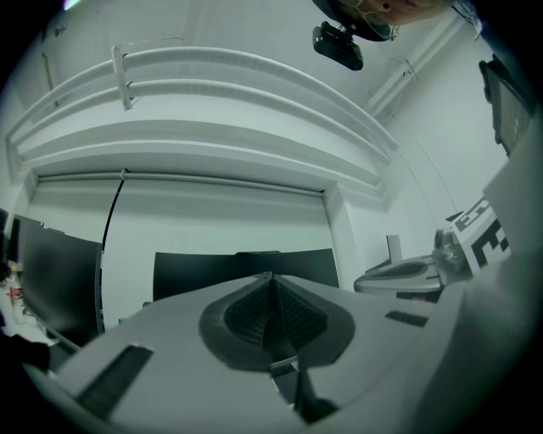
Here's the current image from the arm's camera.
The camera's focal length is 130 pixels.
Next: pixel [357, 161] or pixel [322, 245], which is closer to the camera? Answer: Pixel [322, 245]
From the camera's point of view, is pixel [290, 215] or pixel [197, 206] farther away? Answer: Pixel [290, 215]
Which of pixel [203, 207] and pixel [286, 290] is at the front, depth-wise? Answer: Pixel [286, 290]
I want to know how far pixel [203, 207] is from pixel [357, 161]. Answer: Approximately 1.623 m
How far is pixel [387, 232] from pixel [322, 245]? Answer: Approximately 0.947 m
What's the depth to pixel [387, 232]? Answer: Approximately 1.197 m
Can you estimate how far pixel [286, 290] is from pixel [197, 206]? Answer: Approximately 0.852 m
